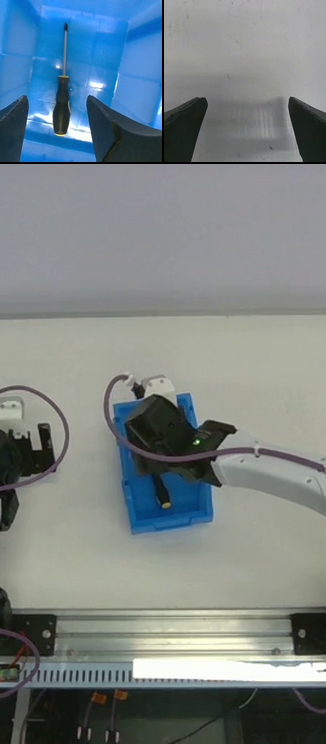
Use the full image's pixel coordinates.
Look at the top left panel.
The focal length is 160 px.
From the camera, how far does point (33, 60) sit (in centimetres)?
22.2

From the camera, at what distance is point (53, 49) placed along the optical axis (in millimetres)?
223

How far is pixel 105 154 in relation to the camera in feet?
0.308

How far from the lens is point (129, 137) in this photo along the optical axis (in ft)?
0.211

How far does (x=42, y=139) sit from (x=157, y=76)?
7.01 inches

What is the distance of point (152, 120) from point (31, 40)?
15.6 cm

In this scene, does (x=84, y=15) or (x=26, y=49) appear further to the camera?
(x=84, y=15)

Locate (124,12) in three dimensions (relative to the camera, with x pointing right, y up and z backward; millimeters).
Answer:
(51, 81, -195)

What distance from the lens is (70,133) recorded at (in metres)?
0.241

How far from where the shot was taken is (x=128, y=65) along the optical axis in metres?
0.209

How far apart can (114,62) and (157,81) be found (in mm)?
93

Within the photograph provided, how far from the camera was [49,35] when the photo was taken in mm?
221

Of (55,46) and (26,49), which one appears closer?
(26,49)

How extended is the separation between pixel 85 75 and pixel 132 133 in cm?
16.9

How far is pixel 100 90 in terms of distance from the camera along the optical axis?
235mm

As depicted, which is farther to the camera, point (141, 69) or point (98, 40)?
point (98, 40)

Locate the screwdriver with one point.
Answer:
(62, 100)

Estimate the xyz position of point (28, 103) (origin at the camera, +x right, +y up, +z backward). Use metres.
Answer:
(-0.048, -0.020, -0.140)
